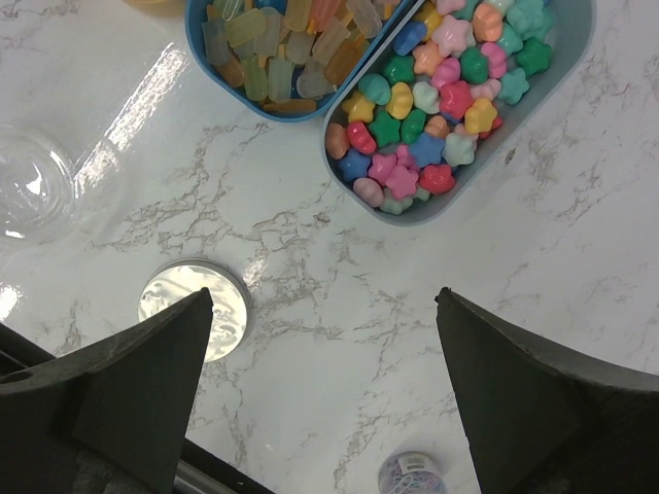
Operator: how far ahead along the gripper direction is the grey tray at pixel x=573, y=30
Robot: 19.4 cm
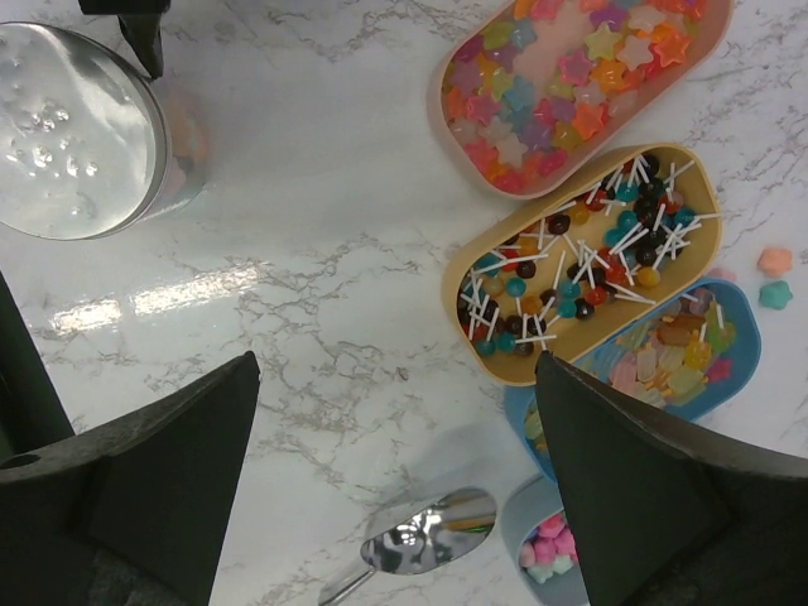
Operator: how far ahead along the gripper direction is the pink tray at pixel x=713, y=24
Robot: 24.0 cm
